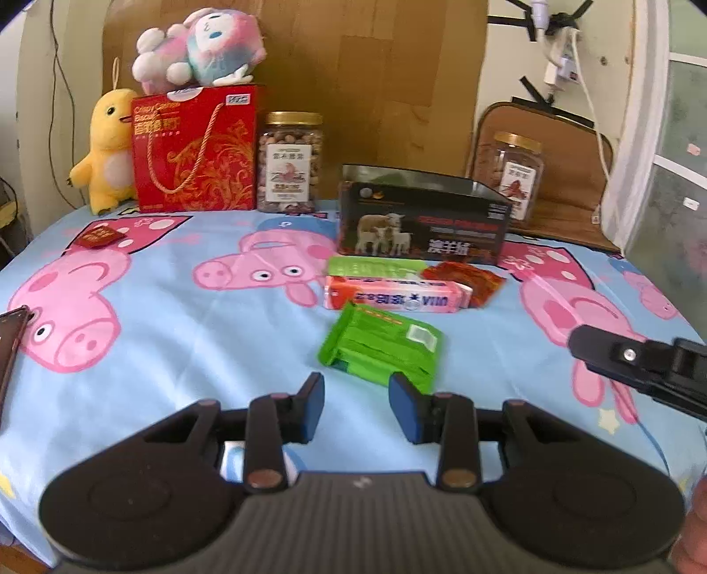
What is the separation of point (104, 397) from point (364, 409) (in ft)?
0.589

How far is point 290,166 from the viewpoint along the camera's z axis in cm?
43.0

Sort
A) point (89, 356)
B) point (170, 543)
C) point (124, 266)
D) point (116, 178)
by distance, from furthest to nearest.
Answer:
1. point (116, 178)
2. point (124, 266)
3. point (89, 356)
4. point (170, 543)

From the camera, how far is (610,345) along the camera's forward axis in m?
0.122

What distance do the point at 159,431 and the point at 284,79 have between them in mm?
587

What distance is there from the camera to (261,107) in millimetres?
407

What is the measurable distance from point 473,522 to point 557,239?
591 mm

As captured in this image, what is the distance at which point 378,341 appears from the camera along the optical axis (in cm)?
22.3

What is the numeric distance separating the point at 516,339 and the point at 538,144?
40.7cm

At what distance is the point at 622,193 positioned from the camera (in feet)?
1.845

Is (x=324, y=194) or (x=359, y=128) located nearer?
(x=359, y=128)

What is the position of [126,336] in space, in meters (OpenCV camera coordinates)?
(-0.188, 0.027, 0.213)

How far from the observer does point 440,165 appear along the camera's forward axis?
0.586 metres

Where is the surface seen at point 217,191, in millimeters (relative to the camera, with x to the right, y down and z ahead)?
(-220, -169, 447)

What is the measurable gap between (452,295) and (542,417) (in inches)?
8.08

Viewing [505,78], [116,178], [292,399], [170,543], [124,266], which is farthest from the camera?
[505,78]

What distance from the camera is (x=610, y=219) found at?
61.3 centimetres

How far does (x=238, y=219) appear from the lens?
0.419 m

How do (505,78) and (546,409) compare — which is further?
(505,78)

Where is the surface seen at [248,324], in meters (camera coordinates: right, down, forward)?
(-0.088, 0.017, 0.246)

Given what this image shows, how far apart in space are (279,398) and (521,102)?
26.76 inches

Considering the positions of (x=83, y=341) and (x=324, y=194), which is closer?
(x=83, y=341)

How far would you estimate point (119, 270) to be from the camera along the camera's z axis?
0.285 m
